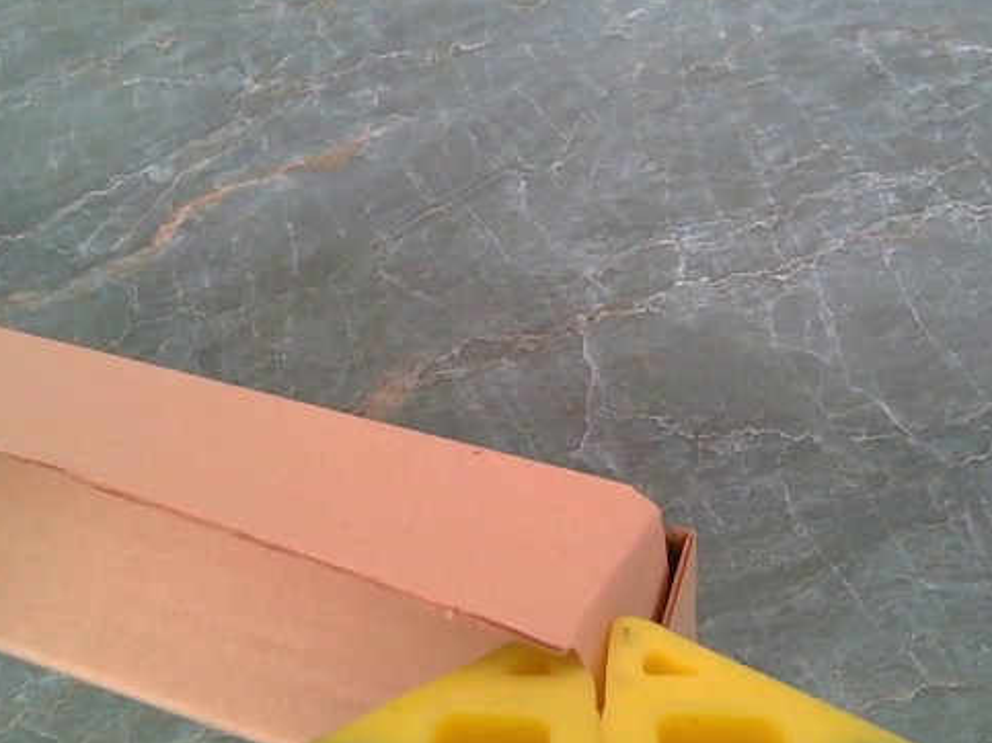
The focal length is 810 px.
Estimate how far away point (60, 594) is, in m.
0.105
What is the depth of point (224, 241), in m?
0.276
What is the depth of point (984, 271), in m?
0.230
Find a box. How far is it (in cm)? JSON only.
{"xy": [255, 563], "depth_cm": 9.7}
